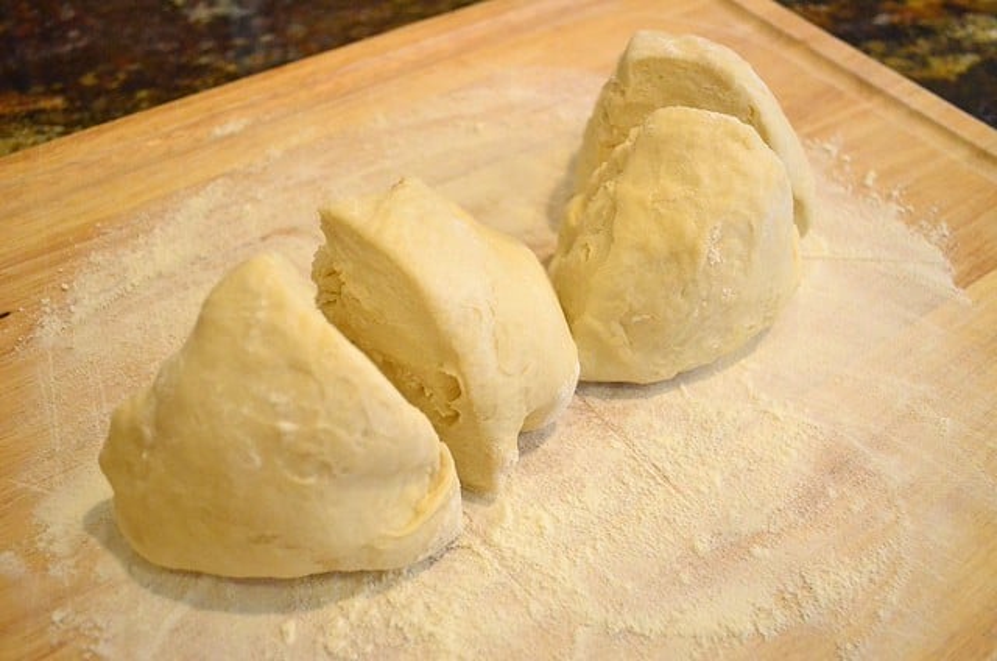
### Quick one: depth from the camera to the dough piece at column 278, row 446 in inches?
The scene depth at the dough piece at column 278, row 446 is 15.7 in.

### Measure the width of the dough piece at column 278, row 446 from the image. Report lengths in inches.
The estimated width of the dough piece at column 278, row 446 is 4.1 in.

